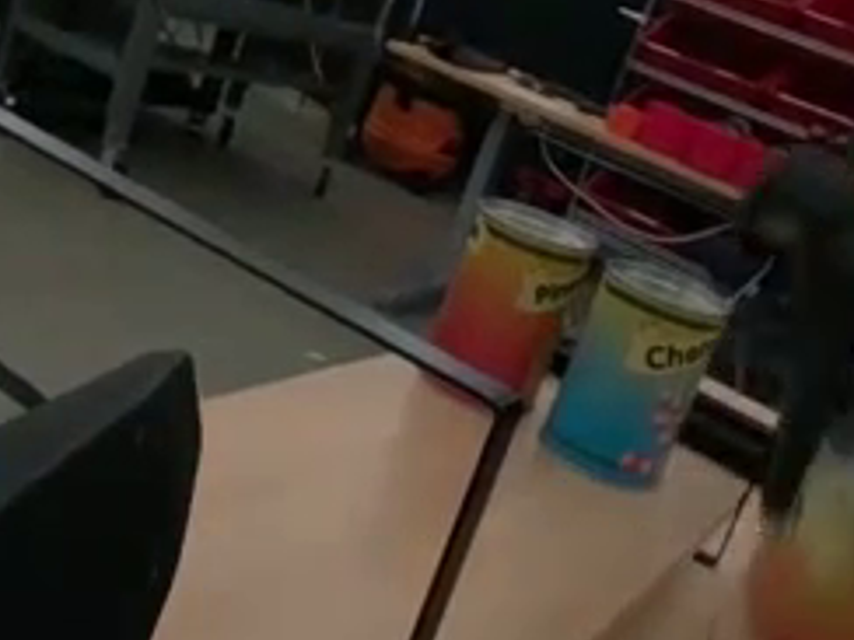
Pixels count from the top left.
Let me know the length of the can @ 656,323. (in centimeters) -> 11.1cm end to end.
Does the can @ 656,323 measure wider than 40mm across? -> Yes.
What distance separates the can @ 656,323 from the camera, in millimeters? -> Close to 561mm.
